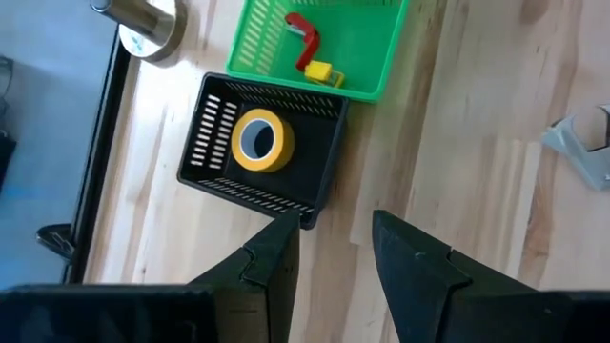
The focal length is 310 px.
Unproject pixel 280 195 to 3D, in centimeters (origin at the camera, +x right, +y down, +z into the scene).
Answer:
(-2.7, 2.2, 31.4)

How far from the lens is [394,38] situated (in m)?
0.231

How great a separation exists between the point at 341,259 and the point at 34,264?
8.302 feet

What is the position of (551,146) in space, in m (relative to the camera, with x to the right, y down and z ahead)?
(0.181, -0.021, 0.227)

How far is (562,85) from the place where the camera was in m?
0.232

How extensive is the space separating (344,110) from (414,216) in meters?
0.109

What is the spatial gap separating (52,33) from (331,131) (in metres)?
2.860

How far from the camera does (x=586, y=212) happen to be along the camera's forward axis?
21.8cm

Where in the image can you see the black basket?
[320, 151]

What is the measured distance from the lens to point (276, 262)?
6.9cm

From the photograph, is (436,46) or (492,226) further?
(436,46)

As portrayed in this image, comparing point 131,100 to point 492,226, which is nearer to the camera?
point 492,226

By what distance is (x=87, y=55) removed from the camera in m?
2.033

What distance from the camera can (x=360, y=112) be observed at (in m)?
0.294

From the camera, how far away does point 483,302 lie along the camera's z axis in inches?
1.91

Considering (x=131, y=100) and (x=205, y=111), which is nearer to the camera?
(x=205, y=111)

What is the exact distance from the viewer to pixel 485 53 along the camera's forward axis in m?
0.255

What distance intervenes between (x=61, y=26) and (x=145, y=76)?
8.268 feet
